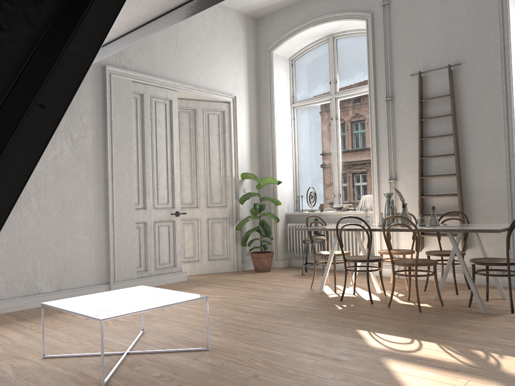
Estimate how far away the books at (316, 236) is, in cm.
688.7
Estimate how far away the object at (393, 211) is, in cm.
513.1
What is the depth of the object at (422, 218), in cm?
489.7
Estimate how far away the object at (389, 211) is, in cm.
528.1
